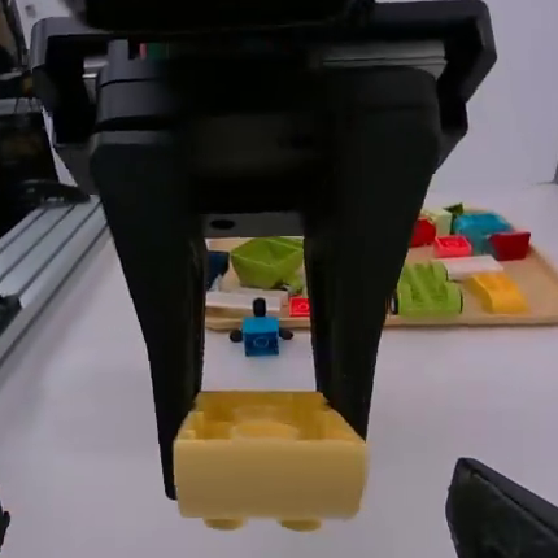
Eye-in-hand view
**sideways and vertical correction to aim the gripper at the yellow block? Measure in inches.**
right: 0.3, then up: 0.4

